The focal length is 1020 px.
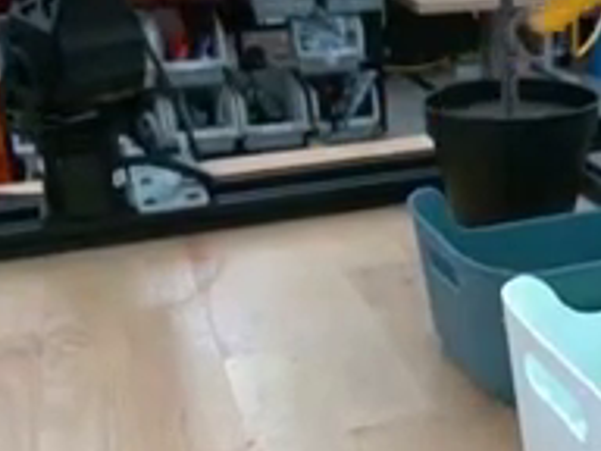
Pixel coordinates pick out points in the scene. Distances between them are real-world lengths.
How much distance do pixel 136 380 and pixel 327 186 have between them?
0.917 ft

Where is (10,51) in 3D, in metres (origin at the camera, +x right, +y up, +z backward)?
(-0.183, 0.111, -0.723)

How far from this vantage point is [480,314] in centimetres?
47.4

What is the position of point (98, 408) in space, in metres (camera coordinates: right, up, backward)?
(-0.098, -0.093, -0.529)

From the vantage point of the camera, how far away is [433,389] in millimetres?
511

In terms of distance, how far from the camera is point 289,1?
2329 millimetres

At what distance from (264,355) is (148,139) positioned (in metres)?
0.28

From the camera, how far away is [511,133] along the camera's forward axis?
0.63 m

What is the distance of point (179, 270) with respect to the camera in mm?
702

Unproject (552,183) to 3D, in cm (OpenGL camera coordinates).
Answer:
(16.3, 2.8, -64.3)

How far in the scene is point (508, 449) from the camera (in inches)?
17.68

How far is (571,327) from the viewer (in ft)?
1.45

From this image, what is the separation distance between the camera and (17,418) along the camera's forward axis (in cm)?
53.1

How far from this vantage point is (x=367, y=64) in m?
2.44
